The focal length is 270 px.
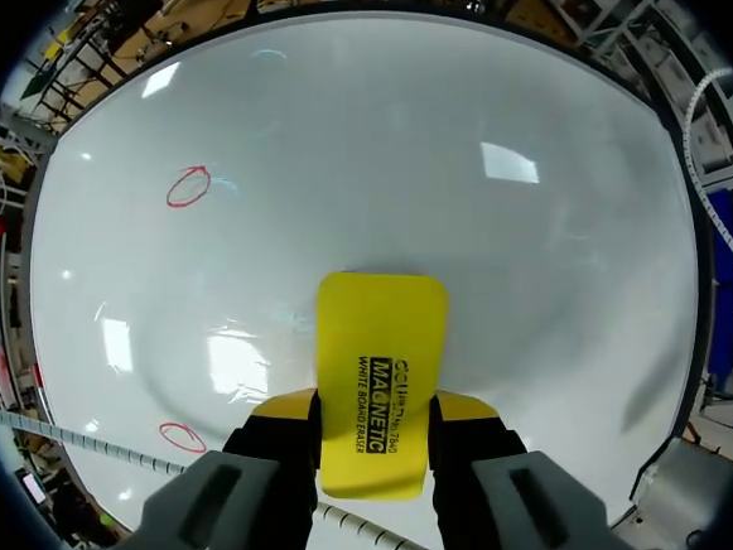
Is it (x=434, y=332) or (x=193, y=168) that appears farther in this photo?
(x=193, y=168)

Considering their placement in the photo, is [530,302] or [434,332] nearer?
[434,332]

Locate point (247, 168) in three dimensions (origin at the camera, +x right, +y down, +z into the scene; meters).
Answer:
(-0.066, -0.059, 0.128)

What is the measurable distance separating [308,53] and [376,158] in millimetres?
102

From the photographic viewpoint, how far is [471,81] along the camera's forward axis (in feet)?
0.424

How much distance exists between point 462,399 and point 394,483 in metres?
0.053

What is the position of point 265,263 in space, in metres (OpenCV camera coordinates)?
(-0.050, -0.006, 0.126)

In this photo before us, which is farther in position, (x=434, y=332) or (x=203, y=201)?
(x=203, y=201)

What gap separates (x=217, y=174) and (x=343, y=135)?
7.6 cm

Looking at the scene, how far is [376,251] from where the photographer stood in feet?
0.412

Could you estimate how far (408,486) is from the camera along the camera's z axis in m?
0.094

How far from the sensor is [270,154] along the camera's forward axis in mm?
128

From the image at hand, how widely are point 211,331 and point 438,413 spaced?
11.9cm

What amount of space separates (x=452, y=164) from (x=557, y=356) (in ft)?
0.412

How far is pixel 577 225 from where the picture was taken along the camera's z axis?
0.125 m

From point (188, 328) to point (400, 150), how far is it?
152 millimetres

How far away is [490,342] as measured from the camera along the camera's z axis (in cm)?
12.3

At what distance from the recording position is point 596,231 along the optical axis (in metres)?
0.124

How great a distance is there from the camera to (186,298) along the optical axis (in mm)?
126

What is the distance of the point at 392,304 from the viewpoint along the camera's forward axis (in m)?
0.100

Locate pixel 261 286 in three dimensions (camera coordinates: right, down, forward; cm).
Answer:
(-5.2, 0.6, 12.6)
